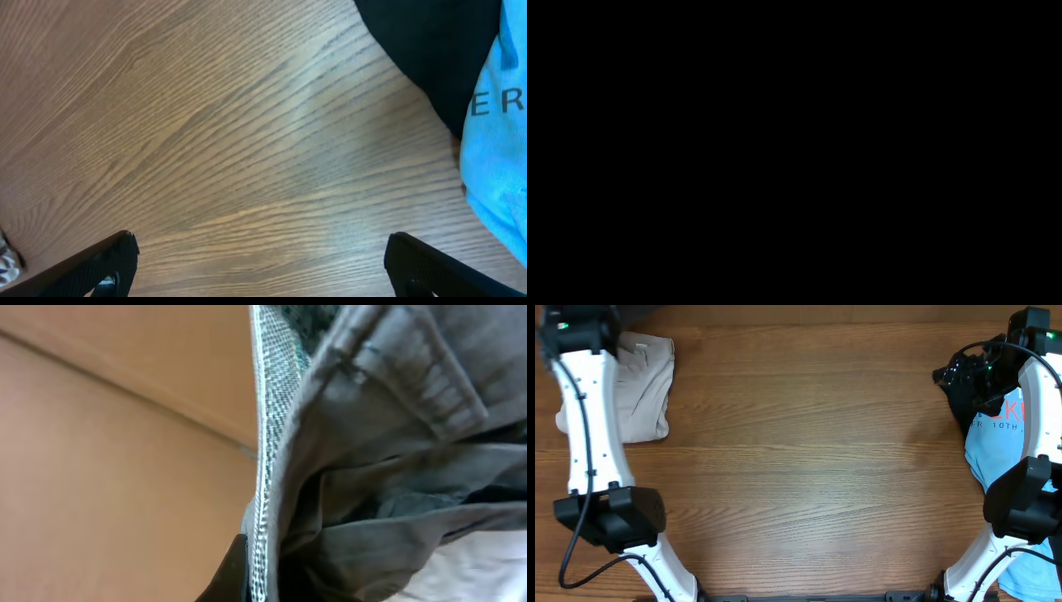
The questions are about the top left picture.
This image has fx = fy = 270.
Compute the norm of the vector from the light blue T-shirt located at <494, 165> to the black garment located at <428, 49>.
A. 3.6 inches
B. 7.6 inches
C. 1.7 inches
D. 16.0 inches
A
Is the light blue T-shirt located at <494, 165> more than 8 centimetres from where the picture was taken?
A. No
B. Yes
B
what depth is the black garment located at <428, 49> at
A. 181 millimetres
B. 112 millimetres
A
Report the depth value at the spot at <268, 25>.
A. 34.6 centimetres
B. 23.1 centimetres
B
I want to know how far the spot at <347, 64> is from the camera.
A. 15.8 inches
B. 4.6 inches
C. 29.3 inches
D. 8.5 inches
D
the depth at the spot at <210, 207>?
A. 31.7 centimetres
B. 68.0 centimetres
A
